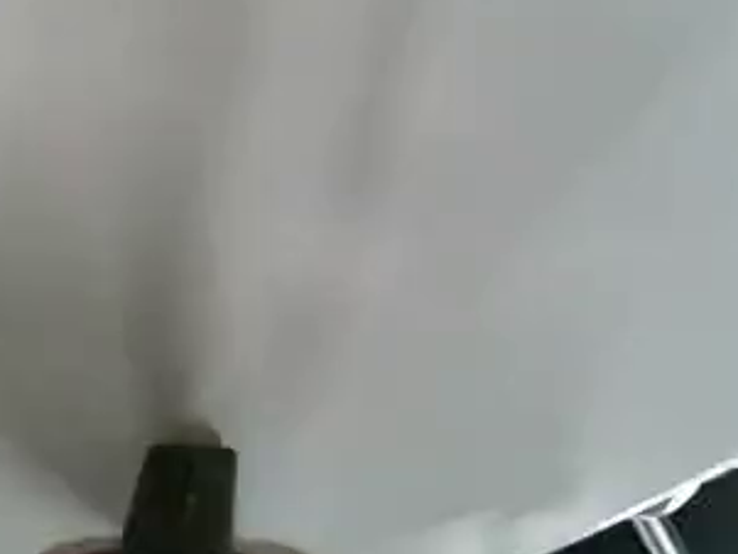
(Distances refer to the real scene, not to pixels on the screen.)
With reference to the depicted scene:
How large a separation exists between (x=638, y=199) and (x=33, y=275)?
96 mm

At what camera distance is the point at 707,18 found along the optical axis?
146mm

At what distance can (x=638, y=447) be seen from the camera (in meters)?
0.157

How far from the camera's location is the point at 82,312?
152mm

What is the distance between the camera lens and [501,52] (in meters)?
0.147

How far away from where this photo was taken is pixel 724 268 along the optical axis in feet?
0.501

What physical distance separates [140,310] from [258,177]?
0.029m

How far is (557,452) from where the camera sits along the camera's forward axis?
157 millimetres

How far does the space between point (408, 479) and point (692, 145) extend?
2.67 inches

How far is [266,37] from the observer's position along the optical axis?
146 mm

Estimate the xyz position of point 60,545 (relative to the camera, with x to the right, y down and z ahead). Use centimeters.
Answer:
(-5.2, 4.5, 15.8)

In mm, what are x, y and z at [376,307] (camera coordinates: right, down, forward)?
(1, 5, 153)

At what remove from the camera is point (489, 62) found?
0.482 feet

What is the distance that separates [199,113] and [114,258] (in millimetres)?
27

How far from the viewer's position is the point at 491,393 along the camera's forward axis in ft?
0.510

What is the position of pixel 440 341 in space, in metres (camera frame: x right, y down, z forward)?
(0.011, 0.010, 0.154)

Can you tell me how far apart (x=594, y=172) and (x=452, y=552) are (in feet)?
0.211

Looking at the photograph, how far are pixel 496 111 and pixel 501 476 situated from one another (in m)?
0.058
